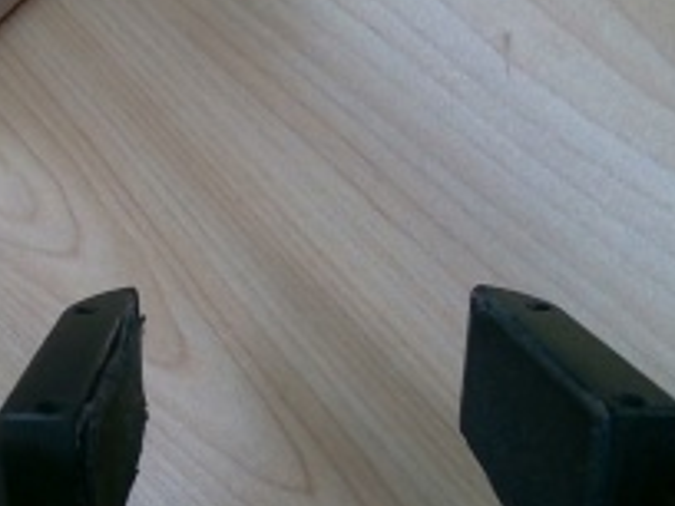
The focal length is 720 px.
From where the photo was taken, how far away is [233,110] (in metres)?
0.168

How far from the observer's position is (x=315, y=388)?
158 millimetres

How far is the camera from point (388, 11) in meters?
0.171

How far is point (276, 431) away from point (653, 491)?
0.094 m

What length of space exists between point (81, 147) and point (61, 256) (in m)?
0.027

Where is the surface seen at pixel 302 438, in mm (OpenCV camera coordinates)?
(-8, 41, 156)

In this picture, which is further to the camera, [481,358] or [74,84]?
[74,84]

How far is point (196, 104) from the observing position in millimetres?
168

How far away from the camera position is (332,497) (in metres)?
0.154

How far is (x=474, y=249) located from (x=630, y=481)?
0.299 ft

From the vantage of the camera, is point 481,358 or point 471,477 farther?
point 471,477

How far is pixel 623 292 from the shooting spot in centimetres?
16.1

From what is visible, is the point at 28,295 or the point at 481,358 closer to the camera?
the point at 481,358

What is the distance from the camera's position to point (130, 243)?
0.163 m

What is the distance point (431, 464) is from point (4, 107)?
5.11 inches

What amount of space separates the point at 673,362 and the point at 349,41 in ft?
0.324

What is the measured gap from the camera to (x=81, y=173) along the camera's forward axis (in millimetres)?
165

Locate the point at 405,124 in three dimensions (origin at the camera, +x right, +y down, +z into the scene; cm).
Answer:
(1.4, -2.9, 16.7)

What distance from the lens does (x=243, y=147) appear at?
0.545 feet

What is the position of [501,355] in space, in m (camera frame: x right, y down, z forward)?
(0.020, 0.013, 0.094)
